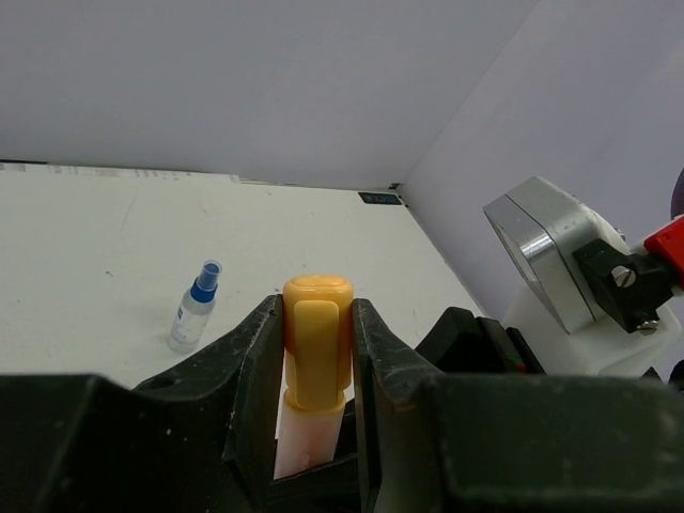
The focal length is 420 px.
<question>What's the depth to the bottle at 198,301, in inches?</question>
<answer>15.7</answer>
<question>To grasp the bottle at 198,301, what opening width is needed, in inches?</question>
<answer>1.2</answer>
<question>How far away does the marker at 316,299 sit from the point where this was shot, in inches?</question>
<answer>5.2</answer>
